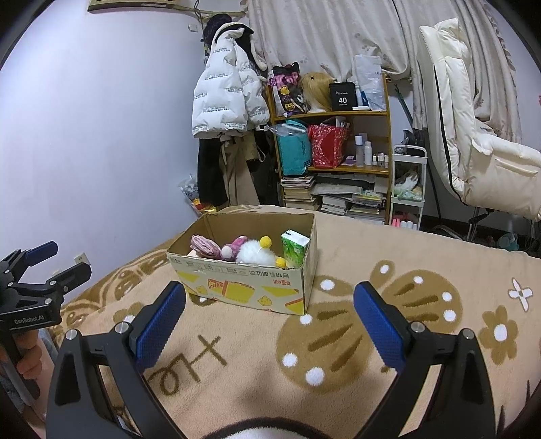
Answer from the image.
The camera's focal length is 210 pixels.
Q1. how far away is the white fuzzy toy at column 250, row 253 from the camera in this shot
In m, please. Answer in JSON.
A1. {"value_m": 0.285}

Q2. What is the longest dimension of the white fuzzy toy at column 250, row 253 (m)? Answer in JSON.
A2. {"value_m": 0.051}

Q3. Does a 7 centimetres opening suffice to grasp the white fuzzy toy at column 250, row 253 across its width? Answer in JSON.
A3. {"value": true}

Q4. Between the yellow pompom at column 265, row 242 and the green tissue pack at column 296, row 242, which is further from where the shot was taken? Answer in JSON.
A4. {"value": "green tissue pack"}

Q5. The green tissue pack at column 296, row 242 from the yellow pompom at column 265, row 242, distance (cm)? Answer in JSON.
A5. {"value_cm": 9.2}

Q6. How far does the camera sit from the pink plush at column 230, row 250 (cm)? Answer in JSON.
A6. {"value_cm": 35.1}

